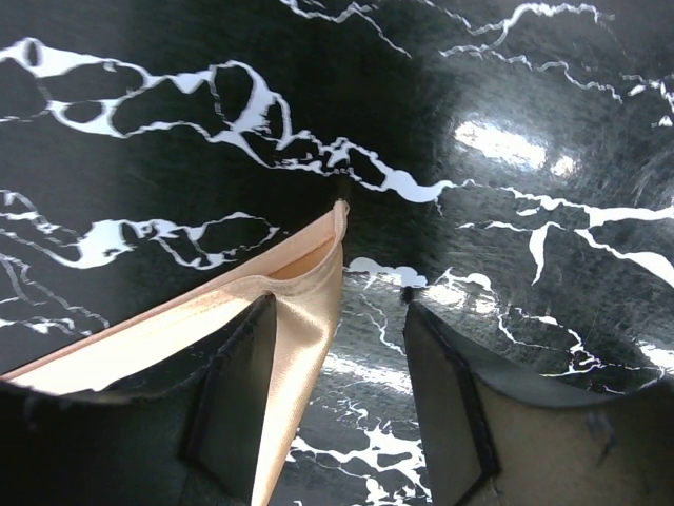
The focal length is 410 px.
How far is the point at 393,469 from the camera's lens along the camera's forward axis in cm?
20.1

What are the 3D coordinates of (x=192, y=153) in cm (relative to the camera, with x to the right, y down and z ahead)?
(-4.9, -3.4, 13.5)

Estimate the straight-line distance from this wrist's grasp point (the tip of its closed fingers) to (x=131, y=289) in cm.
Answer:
8.2

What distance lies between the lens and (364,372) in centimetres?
17.3

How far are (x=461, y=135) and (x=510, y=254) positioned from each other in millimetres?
46

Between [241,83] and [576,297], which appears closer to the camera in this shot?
[241,83]

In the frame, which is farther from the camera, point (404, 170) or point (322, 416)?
point (322, 416)

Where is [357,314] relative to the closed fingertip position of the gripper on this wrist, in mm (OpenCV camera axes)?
(8, 3, 11)

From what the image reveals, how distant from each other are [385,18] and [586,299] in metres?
0.119

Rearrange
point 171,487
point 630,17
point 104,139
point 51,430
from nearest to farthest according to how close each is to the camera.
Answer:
point 51,430, point 171,487, point 630,17, point 104,139

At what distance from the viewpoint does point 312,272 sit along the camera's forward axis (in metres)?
0.146

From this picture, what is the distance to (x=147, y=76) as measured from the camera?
12.5 centimetres

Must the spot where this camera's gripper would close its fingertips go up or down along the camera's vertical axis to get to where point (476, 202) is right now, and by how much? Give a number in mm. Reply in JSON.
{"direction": "up", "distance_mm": 37}

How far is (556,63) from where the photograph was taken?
116 mm

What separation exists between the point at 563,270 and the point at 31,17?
0.616ft

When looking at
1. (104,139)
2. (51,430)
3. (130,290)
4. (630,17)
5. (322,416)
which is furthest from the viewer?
(322,416)

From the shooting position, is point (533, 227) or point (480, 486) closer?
point (480, 486)

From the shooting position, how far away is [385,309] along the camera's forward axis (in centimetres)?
15.8

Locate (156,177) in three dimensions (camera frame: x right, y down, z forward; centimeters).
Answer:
(-6.3, -2.7, 14.0)

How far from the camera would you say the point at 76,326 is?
0.172 metres

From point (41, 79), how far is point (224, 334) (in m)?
0.100

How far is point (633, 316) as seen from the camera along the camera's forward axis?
0.153m

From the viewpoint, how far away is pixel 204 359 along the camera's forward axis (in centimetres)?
9.1

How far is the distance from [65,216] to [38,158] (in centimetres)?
2.1

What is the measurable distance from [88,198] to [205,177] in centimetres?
4.5

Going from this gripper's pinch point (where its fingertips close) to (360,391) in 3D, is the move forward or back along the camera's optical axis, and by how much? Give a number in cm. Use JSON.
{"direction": "forward", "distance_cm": 2.9}

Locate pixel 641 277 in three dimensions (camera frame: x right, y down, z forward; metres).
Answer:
(0.107, 0.007, 0.145)
